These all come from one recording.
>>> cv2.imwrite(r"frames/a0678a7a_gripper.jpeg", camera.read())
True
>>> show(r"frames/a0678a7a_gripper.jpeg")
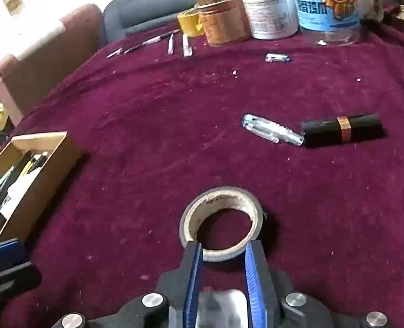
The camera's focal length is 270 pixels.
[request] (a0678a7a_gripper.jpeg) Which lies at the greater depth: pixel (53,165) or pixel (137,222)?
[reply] pixel (53,165)
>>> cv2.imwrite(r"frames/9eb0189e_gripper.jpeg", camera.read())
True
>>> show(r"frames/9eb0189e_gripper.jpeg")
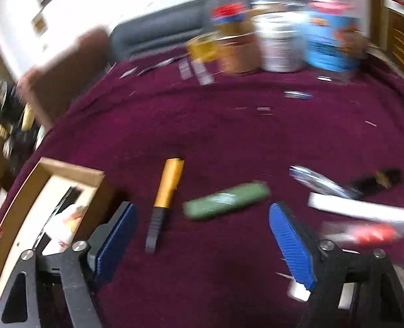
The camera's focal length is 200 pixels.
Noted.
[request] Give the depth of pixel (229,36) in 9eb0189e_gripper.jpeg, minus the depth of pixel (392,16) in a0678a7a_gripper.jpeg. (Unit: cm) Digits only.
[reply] -4.7
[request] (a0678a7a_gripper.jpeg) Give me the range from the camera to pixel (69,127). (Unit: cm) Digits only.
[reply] 40.6
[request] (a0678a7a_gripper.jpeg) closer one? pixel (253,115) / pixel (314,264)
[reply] pixel (314,264)
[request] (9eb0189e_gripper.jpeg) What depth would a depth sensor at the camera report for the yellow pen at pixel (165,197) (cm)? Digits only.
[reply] 21.4
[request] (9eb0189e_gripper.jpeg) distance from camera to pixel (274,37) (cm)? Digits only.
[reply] 28.1
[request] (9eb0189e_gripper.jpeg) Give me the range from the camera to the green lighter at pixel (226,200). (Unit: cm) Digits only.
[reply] 19.0
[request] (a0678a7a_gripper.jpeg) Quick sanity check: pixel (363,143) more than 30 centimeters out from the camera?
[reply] Nope.
